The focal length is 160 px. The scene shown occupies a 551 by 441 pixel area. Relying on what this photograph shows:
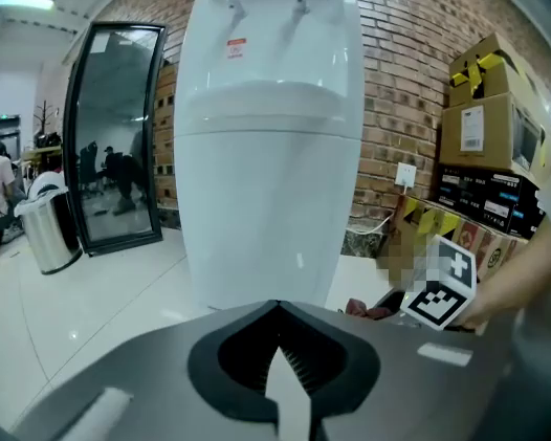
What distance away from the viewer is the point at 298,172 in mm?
218

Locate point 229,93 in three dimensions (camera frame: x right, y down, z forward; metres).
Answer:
(-0.062, -0.174, 0.179)

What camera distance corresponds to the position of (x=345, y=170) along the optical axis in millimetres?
208

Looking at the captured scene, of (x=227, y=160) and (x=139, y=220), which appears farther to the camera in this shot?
(x=139, y=220)

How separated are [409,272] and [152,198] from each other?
3.359ft

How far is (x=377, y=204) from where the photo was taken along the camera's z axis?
0.59 m

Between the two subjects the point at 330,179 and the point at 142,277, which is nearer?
the point at 330,179

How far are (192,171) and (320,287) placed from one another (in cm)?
31.4

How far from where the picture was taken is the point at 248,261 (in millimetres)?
283

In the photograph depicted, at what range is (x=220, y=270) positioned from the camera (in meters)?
0.30

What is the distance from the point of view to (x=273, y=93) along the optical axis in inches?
6.59

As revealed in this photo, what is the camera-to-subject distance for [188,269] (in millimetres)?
504

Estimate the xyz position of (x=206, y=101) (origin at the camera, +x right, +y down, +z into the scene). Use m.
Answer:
(-0.101, -0.178, 0.192)

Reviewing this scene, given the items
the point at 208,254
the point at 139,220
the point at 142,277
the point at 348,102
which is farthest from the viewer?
the point at 139,220

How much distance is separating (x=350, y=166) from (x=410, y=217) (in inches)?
16.93

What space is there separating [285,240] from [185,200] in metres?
0.19

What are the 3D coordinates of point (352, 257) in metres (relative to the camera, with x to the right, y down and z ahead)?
(0.340, 0.162, 0.648)

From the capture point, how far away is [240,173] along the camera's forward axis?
22.9 centimetres

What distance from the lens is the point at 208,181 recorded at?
241mm

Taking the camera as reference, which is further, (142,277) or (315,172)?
(142,277)

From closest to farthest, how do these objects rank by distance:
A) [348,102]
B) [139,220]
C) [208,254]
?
[348,102]
[208,254]
[139,220]

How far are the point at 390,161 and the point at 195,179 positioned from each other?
0.67 metres

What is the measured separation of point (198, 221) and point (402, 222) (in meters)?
0.64
